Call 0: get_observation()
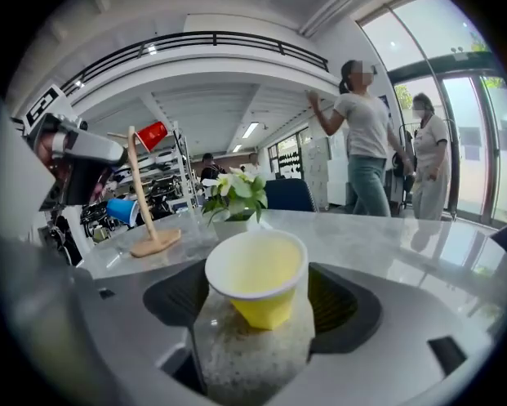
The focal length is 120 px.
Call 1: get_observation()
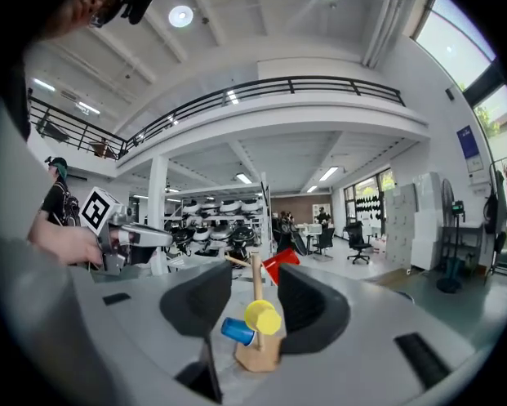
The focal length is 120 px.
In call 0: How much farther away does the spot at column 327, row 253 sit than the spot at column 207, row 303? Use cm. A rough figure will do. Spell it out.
Five centimetres.
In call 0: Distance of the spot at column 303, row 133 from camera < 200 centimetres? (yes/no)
No.
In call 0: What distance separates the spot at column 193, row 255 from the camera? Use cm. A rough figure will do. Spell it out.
Twenty-three centimetres.
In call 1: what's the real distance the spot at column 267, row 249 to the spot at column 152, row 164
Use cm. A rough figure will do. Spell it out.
Two hundred sixty-nine centimetres.
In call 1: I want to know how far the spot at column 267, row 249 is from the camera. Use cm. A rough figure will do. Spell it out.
One hundred fifty centimetres.
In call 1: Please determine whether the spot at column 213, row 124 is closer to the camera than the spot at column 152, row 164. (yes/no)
Yes.
